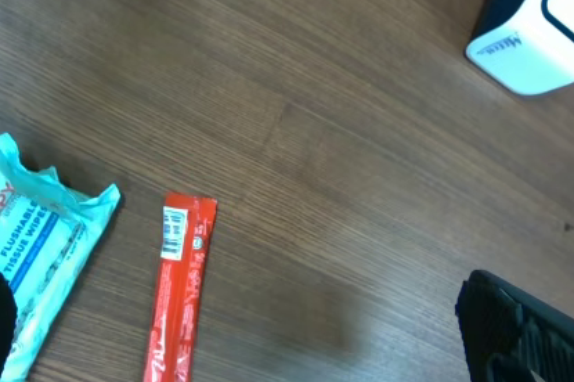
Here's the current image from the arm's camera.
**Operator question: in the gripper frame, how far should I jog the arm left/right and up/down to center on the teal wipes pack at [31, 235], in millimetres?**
112 to the left, then 82 down

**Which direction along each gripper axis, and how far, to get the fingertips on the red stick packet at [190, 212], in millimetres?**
32 to the left, then 102 down, then 174 forward

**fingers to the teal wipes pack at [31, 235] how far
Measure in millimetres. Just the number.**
185

